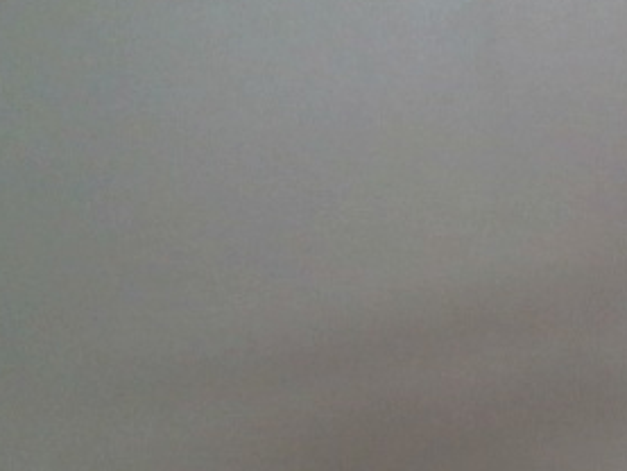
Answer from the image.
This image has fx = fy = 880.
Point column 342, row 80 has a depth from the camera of 57.5 cm.
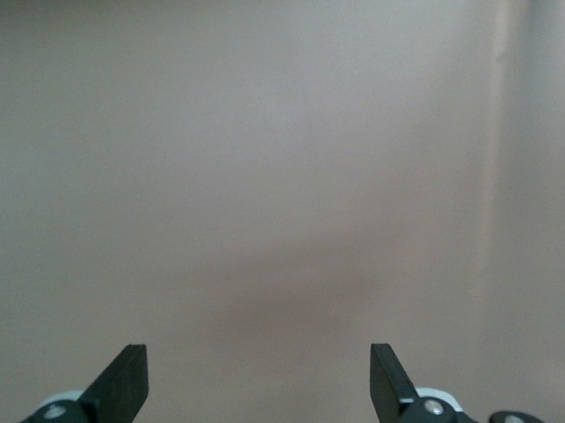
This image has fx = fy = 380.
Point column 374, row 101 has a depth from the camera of 57.6 cm.
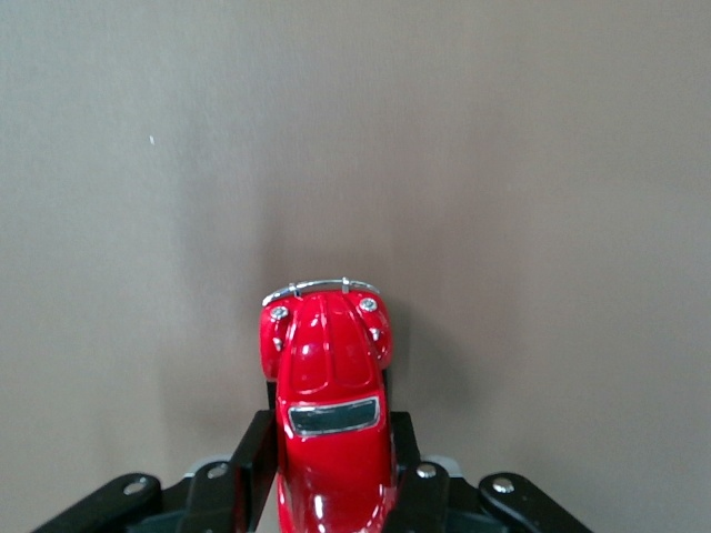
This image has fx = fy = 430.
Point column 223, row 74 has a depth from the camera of 14.9 cm.
